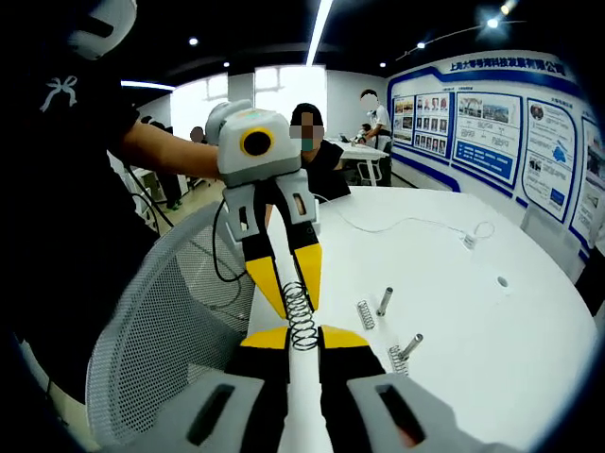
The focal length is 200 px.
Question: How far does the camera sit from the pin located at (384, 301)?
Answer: 281 millimeters.

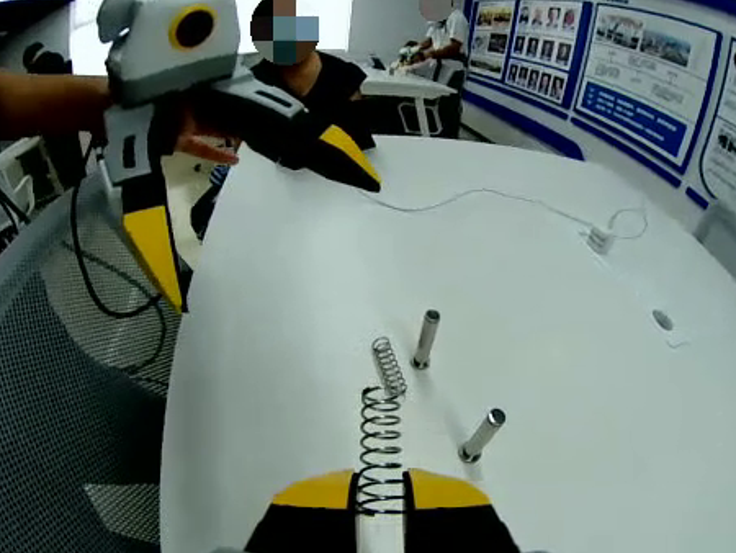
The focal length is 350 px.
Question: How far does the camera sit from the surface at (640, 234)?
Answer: 567 millimeters.

